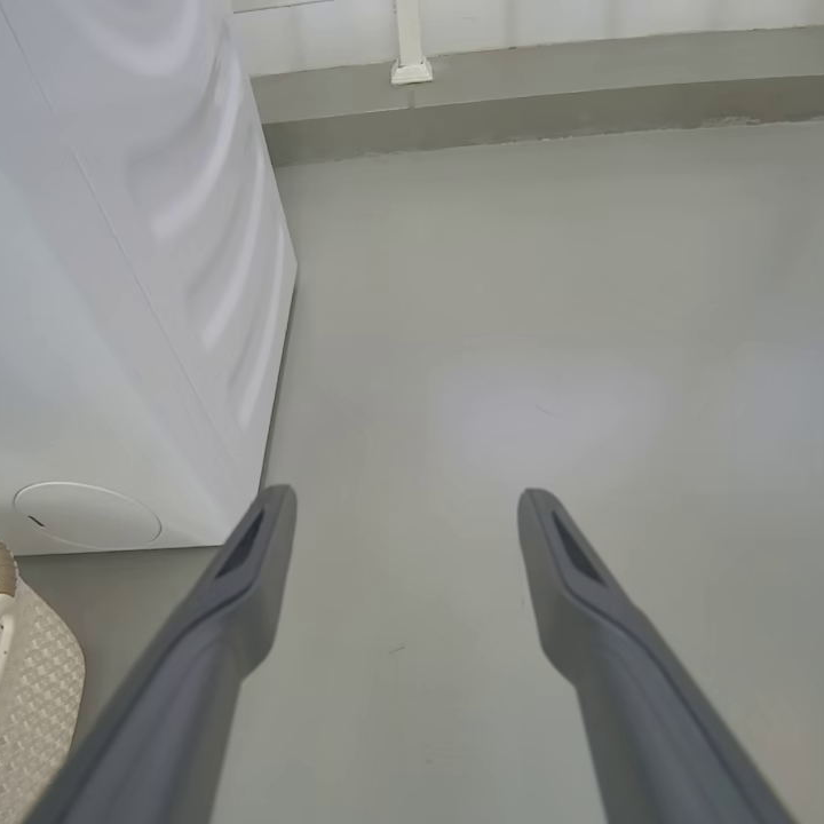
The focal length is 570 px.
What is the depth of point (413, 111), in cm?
91.0
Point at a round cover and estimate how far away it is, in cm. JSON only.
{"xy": [86, 514], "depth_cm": 42.8}
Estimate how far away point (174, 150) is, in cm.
37.6
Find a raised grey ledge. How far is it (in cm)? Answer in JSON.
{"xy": [686, 69], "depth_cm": 88.7}
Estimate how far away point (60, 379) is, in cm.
31.4
